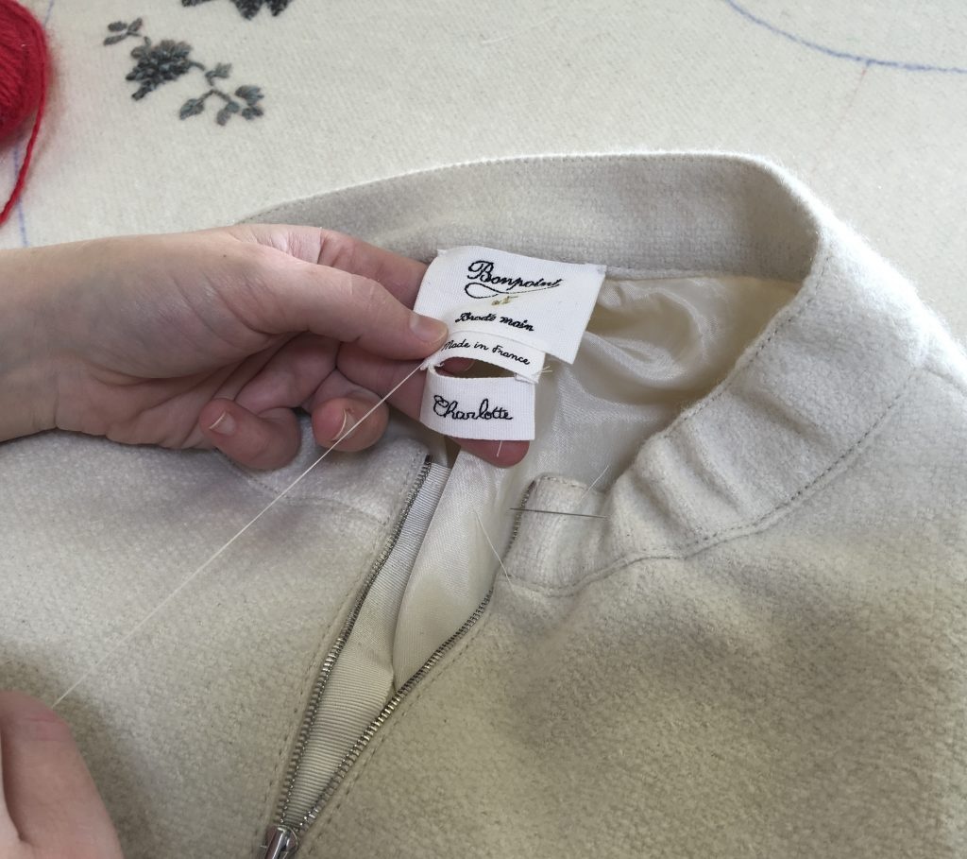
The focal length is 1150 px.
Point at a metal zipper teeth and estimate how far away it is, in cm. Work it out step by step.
Position in the image: (339, 645)
Edge pixels: (276, 816), (427, 459)
Span in the image = √((427 − 276)² + (816 − 459)²) = 388 px
Actual span ≈ 12.0 cm
Depth = focal length × actual span ÷ span in the image = 1150 × 12.0 ÷ 388 = 35.6 cm
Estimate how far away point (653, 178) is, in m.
0.385
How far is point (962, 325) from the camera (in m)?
0.453
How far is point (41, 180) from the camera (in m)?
0.539
